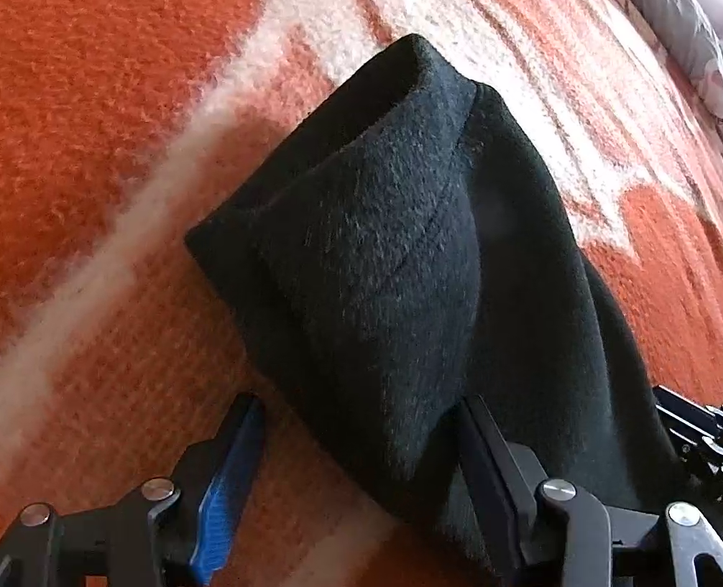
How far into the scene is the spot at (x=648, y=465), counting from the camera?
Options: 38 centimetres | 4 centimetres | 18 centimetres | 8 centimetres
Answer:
18 centimetres
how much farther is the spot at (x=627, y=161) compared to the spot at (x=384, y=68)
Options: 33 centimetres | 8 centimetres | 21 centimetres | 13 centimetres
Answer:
21 centimetres
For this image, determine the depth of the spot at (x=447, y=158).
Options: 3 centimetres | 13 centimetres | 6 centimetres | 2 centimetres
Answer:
13 centimetres
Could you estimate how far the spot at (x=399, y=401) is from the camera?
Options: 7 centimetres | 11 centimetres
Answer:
11 centimetres
